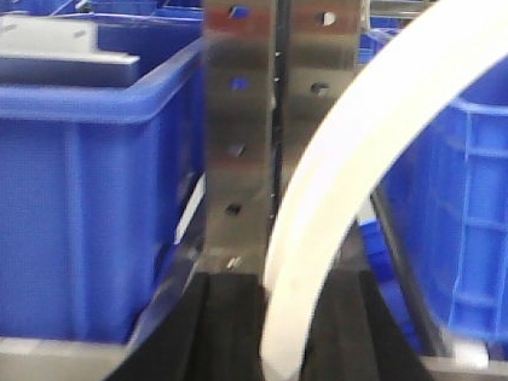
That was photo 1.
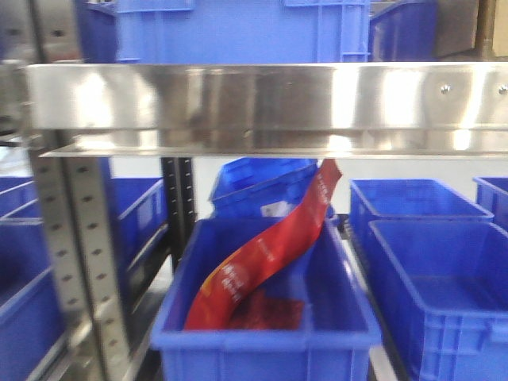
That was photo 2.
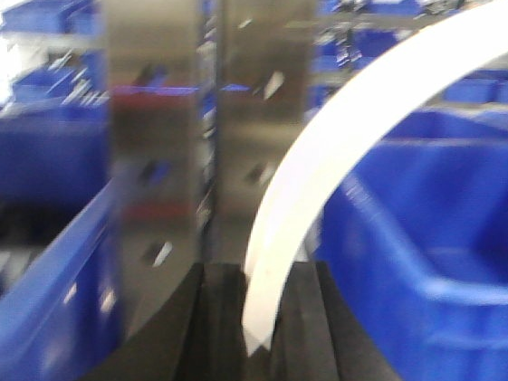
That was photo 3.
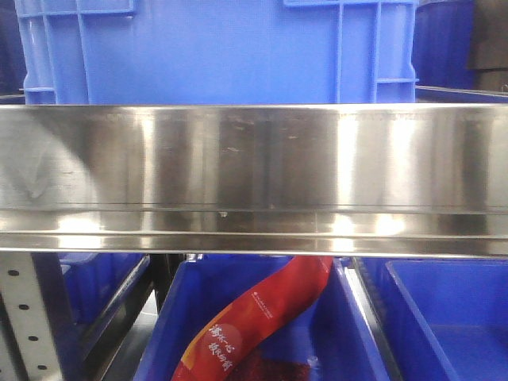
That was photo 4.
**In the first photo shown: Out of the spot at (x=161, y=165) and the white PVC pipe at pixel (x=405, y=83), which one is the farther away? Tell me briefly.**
That's the spot at (x=161, y=165).

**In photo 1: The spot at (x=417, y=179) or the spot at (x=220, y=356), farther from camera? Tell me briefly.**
The spot at (x=417, y=179).

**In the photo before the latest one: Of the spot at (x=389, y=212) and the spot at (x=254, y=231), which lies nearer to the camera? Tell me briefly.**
the spot at (x=254, y=231)

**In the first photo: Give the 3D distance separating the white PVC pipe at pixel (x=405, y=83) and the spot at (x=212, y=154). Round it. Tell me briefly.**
0.37 m or so.

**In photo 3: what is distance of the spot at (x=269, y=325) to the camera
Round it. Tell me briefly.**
Estimated at 0.09 m.

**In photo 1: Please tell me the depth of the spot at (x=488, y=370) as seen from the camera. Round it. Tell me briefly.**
About 0.35 m.

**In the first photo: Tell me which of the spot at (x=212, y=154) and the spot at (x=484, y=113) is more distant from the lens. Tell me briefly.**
The spot at (x=212, y=154) lies farther out.

